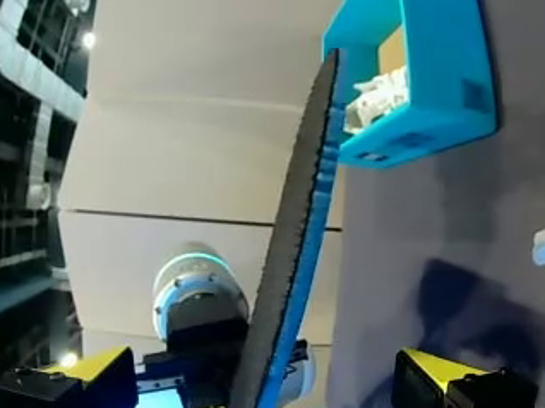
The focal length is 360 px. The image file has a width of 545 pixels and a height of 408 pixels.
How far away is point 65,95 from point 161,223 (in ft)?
19.367

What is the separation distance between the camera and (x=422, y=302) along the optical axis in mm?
547

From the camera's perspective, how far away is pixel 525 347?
310 mm

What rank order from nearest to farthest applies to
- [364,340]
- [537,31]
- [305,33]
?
[537,31] < [364,340] < [305,33]

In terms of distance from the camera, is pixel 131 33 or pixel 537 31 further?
pixel 131 33

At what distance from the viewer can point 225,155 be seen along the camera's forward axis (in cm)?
175.2

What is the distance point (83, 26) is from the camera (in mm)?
5502

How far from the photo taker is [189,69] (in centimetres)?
176.1

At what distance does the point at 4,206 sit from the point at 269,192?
555.2 cm

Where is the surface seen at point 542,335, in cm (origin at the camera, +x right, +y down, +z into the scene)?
(29.2, 13.6, 28.9)

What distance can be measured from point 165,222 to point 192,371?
4.857ft

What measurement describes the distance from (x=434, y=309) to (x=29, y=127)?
6.860 meters

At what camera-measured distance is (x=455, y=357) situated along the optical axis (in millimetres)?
436

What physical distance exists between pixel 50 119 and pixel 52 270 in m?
2.946

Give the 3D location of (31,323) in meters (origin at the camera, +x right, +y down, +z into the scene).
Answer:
(-4.508, 2.174, 5.395)

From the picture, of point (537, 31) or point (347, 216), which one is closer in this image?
point (537, 31)

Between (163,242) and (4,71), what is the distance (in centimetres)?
481.0

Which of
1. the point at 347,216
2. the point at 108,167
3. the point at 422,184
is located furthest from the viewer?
the point at 108,167

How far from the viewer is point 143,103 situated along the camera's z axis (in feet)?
5.780

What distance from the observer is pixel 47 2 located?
4571 mm

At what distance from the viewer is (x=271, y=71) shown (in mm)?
1805

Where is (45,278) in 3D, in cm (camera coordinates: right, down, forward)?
(-449.7, 142.6, 602.8)
